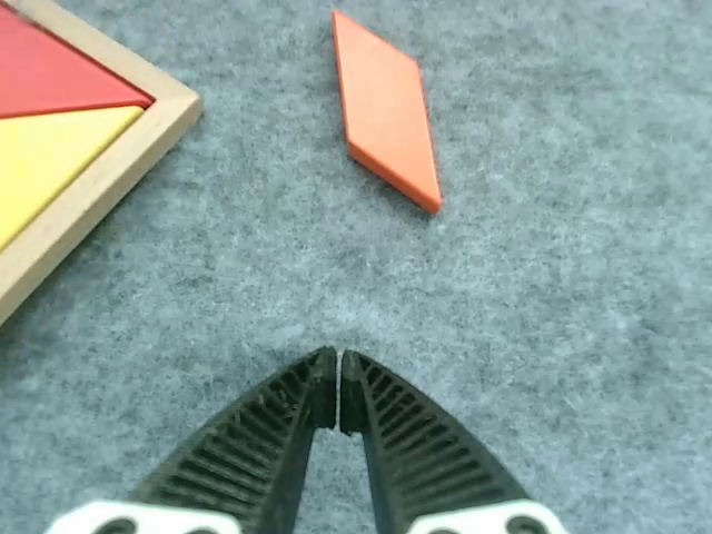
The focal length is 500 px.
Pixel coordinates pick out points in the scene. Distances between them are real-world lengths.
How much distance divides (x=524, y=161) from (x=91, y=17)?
6.22 inches

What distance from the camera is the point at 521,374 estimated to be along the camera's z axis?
0.141 metres

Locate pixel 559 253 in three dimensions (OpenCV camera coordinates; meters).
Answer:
(0.057, -0.004, 0.150)

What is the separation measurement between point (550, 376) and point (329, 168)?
9.1cm

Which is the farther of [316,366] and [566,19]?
[566,19]

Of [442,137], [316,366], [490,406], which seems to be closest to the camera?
[316,366]

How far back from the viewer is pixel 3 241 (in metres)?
0.145

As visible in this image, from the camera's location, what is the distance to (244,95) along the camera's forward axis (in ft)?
0.550

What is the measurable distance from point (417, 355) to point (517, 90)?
0.306 feet

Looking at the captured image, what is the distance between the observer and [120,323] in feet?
0.487

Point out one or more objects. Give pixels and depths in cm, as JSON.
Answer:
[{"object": "orange parallelogram", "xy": [384, 106], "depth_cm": 15.5}]

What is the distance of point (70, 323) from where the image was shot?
0.488 ft

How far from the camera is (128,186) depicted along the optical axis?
0.155 metres

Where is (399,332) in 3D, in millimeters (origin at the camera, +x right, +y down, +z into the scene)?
(9, 19, 145)

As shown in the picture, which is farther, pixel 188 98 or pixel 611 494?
pixel 188 98

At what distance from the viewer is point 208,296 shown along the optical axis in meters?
0.150

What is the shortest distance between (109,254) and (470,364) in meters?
0.113

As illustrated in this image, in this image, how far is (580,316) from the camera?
0.475ft
